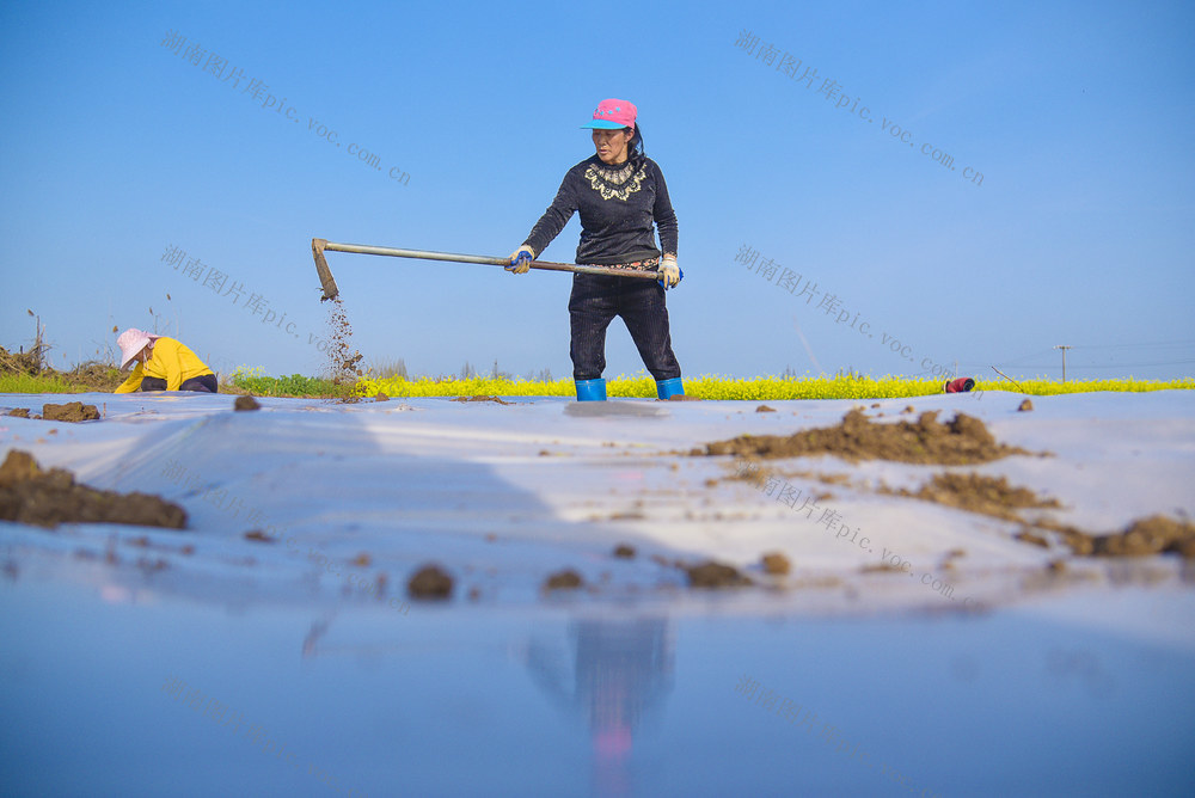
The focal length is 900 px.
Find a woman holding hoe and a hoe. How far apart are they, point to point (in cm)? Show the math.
Woman holding hoe: pixel (617, 245), depth: about 470.3 cm
Hoe: pixel (426, 255), depth: about 448.2 cm
Offset across the image: about 95.9 cm
Depth offset = 470.3 - 448.2 = 22.1 cm
Straight-line distance = sqrt(offset across the image^2 + depth offset^2) = sqrt(95.9^2 + 22.1^2) = 98.4 cm
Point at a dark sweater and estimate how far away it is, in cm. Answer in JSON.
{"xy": [611, 212], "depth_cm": 466.7}
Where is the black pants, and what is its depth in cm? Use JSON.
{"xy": [635, 315], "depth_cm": 470.7}
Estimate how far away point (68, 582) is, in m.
2.15
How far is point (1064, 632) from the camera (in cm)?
200.7
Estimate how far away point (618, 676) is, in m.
1.90
